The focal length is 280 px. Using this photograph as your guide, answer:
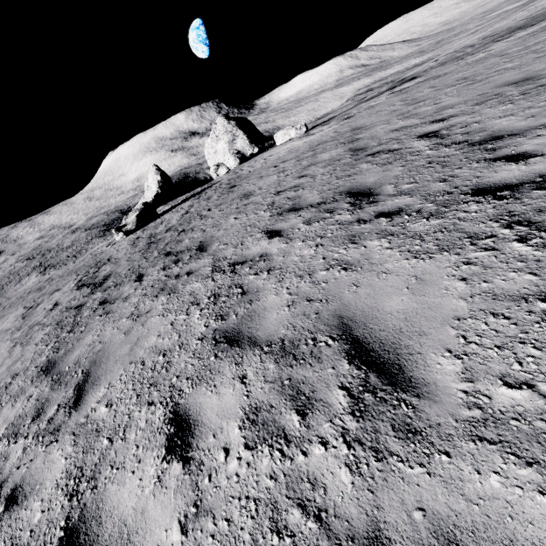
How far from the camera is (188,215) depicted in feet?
42.6

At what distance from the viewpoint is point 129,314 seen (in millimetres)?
5696

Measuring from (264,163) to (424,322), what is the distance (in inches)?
651

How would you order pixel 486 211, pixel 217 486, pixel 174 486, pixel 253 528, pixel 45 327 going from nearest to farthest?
pixel 253 528 < pixel 217 486 < pixel 174 486 < pixel 486 211 < pixel 45 327

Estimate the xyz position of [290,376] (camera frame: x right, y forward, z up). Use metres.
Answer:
(0.17, 2.65, -0.98)

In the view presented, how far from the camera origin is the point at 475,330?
2.25m

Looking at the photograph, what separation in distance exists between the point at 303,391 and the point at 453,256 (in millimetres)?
2182

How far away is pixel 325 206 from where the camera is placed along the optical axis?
5928 millimetres

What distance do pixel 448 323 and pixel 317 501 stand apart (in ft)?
5.64

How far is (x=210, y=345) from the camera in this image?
3588 millimetres

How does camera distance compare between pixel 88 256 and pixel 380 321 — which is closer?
pixel 380 321

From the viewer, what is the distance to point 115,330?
5.31 metres

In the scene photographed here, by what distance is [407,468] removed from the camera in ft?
5.63

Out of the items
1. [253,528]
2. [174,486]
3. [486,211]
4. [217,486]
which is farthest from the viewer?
[486,211]

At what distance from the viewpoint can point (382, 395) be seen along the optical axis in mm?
2144

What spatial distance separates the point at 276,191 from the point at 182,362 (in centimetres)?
683

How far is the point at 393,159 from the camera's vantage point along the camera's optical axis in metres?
6.61

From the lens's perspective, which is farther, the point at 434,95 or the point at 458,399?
the point at 434,95

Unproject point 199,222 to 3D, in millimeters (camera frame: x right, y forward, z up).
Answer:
(-2647, 10157, 1824)

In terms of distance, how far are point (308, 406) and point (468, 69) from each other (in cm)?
1555

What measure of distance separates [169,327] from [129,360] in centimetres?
71

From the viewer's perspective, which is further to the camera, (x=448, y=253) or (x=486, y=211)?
(x=486, y=211)

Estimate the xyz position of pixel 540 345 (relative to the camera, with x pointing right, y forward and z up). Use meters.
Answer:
(1.88, 1.96, -0.51)
